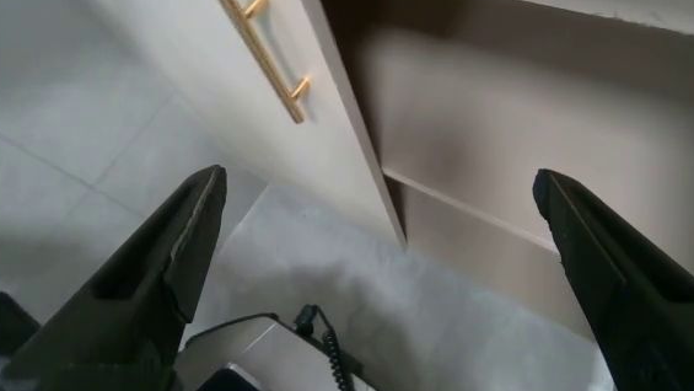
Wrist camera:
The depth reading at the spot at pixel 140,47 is 56.2 centimetres.
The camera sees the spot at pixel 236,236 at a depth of 98.5 centimetres.
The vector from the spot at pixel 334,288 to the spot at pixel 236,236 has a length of 28.6 centimetres.
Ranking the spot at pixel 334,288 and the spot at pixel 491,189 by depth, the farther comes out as the spot at pixel 334,288.
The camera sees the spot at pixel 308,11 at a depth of 27.1 centimetres.
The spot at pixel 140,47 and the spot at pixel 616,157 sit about 62.3 centimetres from each other.
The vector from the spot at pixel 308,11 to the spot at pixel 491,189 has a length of 29.9 centimetres.
